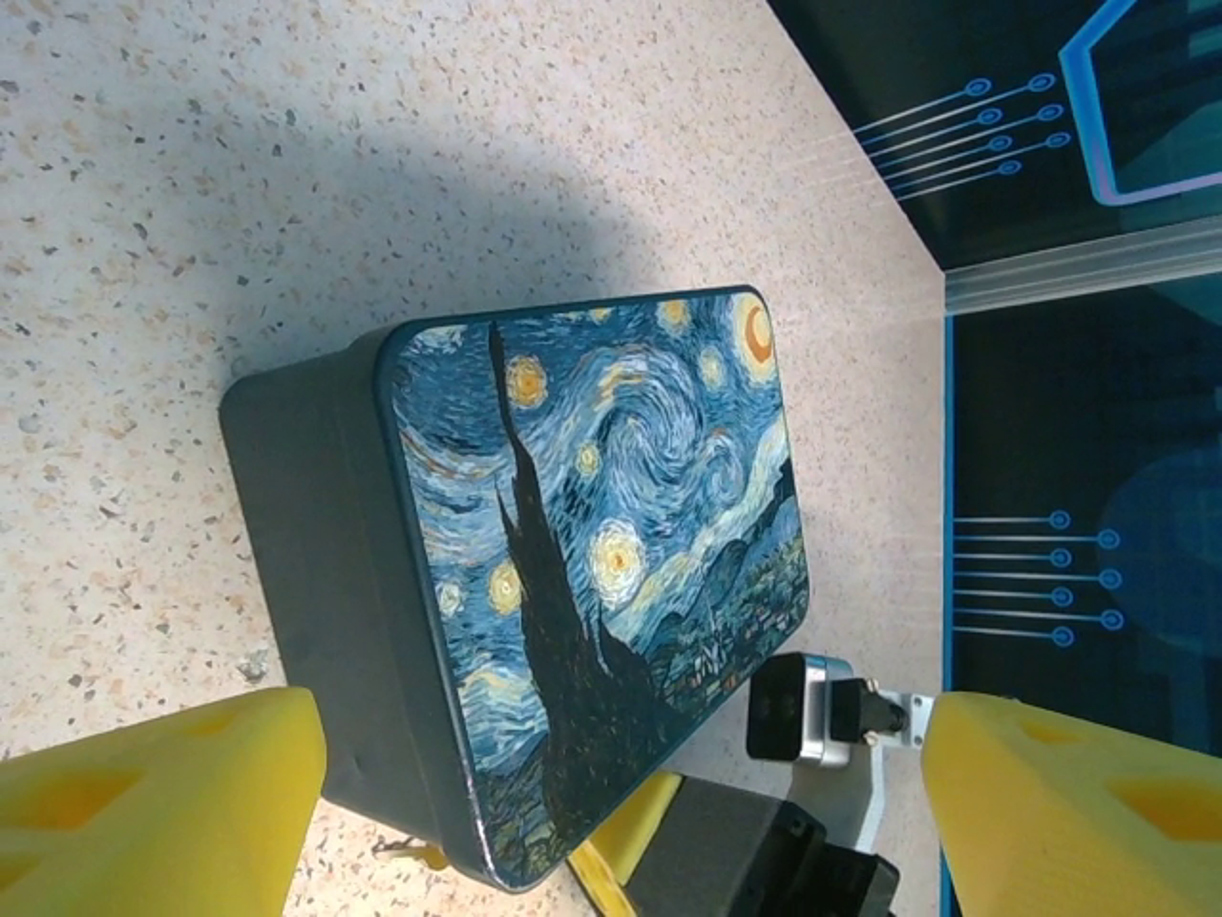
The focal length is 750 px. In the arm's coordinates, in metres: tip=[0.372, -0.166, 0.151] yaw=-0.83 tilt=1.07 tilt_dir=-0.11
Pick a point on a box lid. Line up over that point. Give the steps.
Box lid: pixel (611, 553)
Where the gripper would land: (156, 650)
Gap right in the image ~ 0.078 m
Gap up in the image ~ 0.025 m
Image right, in the arm's axes = (cos(yaw), sin(yaw)) = (cos(-0.83), sin(-0.83)) = (0.675, -0.738)
Image up, in the arm's axes = (-sin(yaw), cos(yaw)) = (0.738, 0.675)
Move = gap right * image right + gap up * image up = 0.078 * (0.675, -0.738) + 0.025 * (0.738, 0.675) = (0.071, -0.041) m
New position = tip + move = (0.372, -0.166) + (0.071, -0.041) = (0.443, -0.207) m
Distance to move = sqrt(0.071**2 + (-0.041)**2) = 0.082 m
Lined up already (within 0.02 m)? 0.082 >= 0.02, so no
